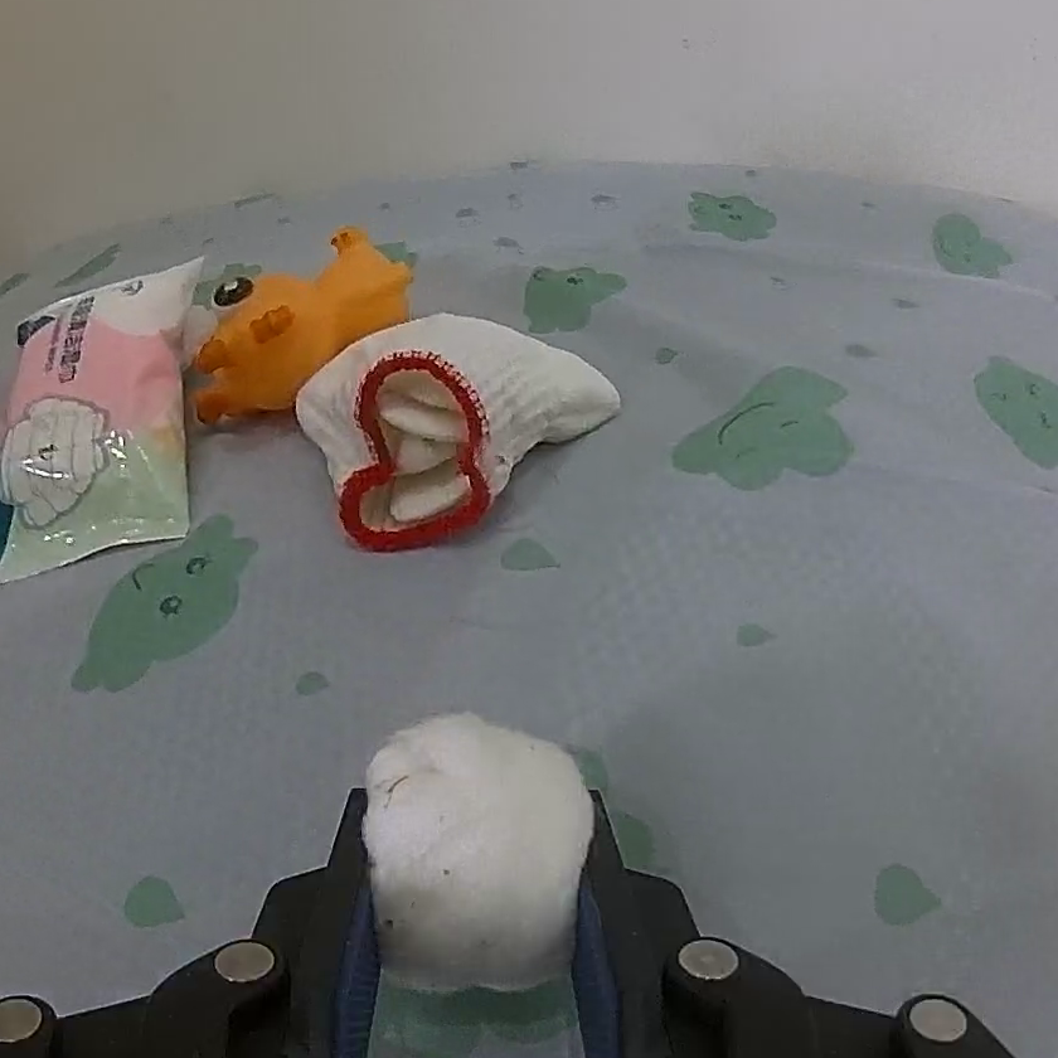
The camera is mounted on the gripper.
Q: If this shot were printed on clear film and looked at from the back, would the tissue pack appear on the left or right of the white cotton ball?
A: right
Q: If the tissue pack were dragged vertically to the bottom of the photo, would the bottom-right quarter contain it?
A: no
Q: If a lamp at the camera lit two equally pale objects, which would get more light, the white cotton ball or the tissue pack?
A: the white cotton ball
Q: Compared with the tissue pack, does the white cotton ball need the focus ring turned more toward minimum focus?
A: yes
